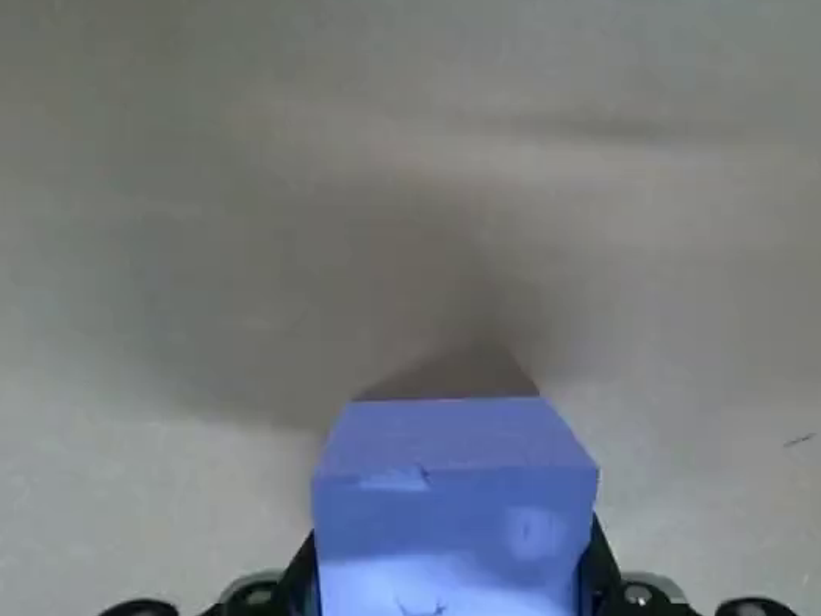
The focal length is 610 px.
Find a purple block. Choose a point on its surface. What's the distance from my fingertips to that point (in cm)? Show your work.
Where the fingertips would meet: pixel (464, 530), depth ≈ 15.6 cm
Purple block: pixel (455, 502), depth ≈ 12.2 cm
Ahead = object depth - fingertip depth = 12.2 - 15.6 = -3.4 cm
Right of the fingertips ≈ 0.0 cm
Down from the fingertips ≈ -1.7 cm
Distance = √(ahead² + right² + down²) = √((-3.4)² + 0.0² + (-1.7)²) = 3.8 cm
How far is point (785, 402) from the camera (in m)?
0.197
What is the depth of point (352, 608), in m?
0.123
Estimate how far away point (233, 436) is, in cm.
17.7
